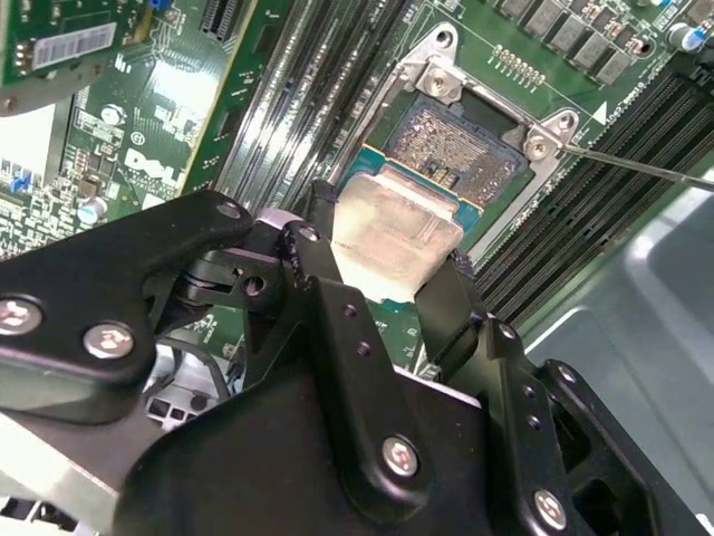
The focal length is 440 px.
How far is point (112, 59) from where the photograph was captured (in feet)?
0.508

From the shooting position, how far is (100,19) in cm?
11.4

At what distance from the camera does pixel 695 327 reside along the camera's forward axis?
0.516 ft

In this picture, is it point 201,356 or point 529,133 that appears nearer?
point 529,133

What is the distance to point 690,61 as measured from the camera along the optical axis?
0.145 meters

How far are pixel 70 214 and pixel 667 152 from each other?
0.247m

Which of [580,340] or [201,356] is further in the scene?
[201,356]

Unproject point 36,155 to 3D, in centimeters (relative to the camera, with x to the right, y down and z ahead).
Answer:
(-12.2, -4.2, 16.8)

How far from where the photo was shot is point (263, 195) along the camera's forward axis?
183 mm

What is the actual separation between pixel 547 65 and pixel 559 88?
0.40 inches

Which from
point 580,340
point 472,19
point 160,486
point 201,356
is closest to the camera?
point 160,486

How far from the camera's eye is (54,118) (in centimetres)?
16.1

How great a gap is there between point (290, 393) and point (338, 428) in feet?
0.034

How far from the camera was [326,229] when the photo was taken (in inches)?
4.93

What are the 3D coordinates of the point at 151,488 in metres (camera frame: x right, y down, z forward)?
(-0.024, 0.026, 0.051)

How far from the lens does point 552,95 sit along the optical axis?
159 millimetres

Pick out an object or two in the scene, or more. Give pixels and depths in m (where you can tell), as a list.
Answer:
- cpu [398, 229]: 0.142 m
- thin locking lever [642, 168]

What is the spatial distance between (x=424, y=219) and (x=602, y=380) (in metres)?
0.108
